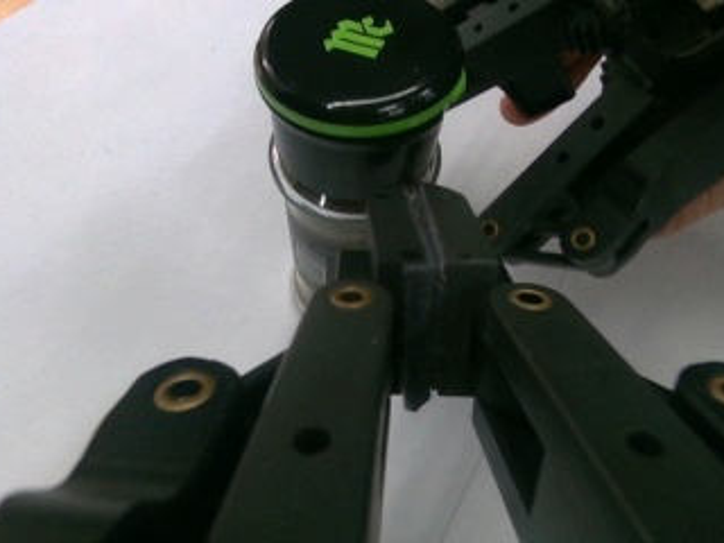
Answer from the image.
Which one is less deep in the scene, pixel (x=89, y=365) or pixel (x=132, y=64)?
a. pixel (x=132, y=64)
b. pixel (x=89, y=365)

b

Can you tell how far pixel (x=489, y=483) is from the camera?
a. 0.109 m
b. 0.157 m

b

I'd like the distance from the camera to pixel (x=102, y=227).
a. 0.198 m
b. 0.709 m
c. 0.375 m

a

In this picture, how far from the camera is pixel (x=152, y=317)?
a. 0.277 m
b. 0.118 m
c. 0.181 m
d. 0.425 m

c

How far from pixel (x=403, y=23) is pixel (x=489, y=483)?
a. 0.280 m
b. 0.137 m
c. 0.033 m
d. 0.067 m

b

